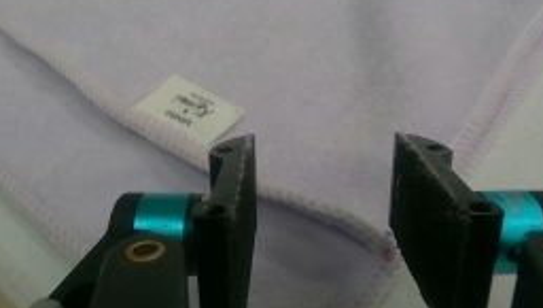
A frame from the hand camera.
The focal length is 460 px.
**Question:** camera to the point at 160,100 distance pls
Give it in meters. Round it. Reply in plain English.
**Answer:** The camera is 0.15 m from the point at 160,100.

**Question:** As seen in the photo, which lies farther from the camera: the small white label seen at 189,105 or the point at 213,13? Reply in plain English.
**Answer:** The point at 213,13 is deeper.

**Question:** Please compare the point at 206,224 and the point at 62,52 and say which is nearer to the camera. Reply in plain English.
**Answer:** Going with the point at 206,224.

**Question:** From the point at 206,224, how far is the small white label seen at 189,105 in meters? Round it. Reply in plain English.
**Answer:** ~0.09 m

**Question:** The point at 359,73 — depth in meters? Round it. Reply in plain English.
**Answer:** About 0.16 m.

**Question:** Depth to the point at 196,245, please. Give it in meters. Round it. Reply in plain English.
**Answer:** Around 0.07 m.

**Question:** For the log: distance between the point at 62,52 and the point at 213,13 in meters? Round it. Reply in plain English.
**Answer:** Straight line: 0.06 m.

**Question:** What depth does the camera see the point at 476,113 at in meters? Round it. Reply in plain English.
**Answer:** Depth: 0.15 m.

